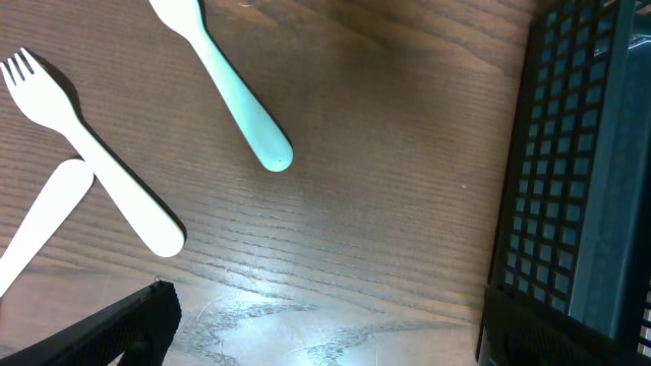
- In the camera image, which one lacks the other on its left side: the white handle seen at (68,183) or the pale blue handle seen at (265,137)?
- The white handle
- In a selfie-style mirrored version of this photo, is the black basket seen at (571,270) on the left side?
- Yes
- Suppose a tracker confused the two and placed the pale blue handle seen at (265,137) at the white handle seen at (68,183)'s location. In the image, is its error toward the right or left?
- Left
